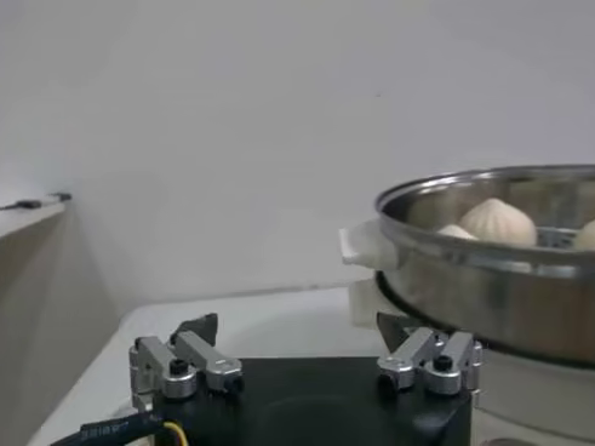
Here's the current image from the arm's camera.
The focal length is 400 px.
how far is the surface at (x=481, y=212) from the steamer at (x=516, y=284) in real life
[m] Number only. 0.187
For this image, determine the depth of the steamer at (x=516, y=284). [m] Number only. 0.244
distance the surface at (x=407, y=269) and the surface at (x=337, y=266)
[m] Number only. 0.395
